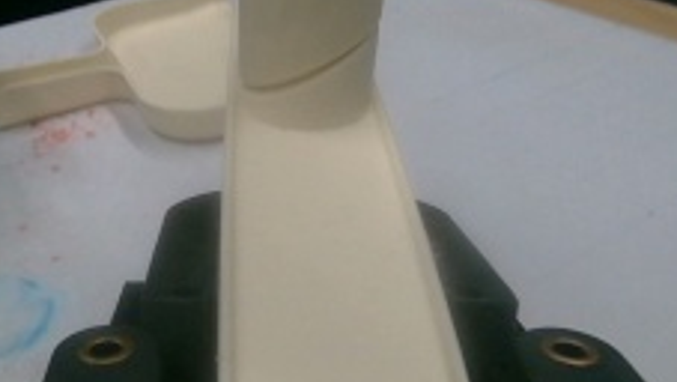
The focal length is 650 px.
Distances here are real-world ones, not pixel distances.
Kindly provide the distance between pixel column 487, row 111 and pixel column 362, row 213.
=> 0.261 m.
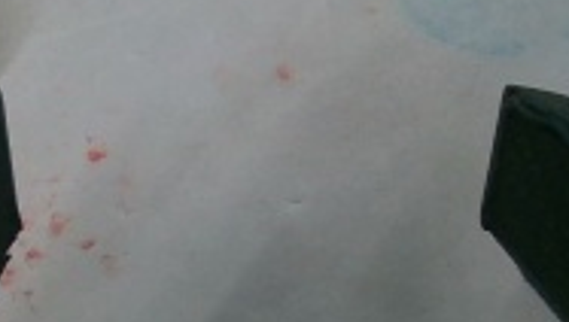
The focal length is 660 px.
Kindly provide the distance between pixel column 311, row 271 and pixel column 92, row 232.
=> 0.048 m.
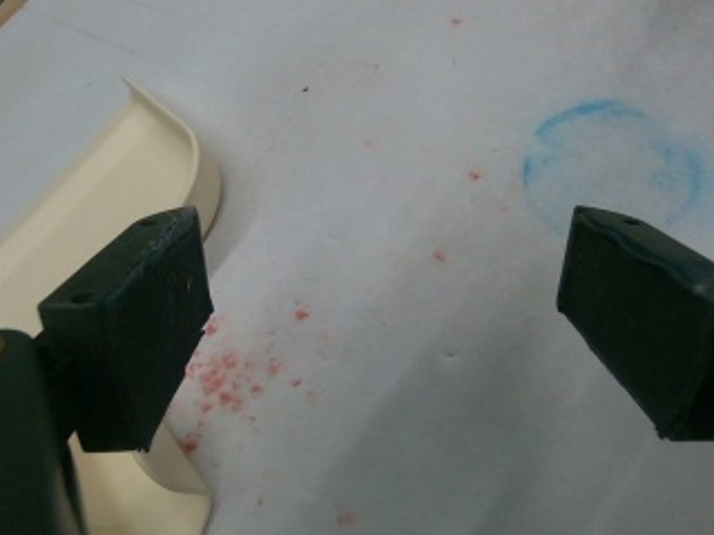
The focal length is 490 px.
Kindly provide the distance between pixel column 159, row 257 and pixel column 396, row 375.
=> 0.072 m.
